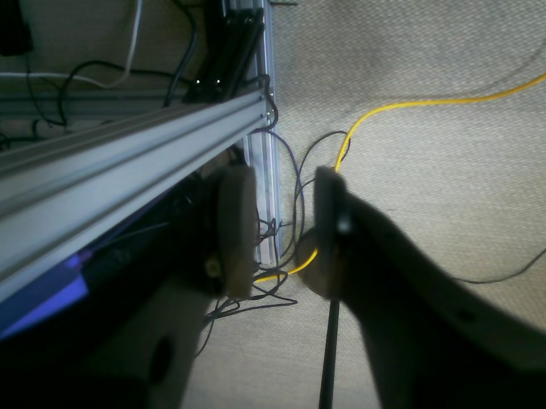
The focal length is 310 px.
Quick one: how much further out is the point at [300, 204] than the point at [429, 53]? Depth difference is 15.9 cm.
is the point at [468, 165] closer than 150 cm to the camera
Answer yes or no. Yes.
How much distance separates the camera from the point at [445, 178]? 68.1 cm, roughly.
Checking: how far is the point at [471, 102] from the point at [429, 53]? Just about 13.1 cm.
Depth of the point at [334, 21] from the viewer? The camera is 60.6 cm from the point at [334, 21].
how far the point at [445, 178] from the point at [370, 72] The distance is about 28.5 cm.
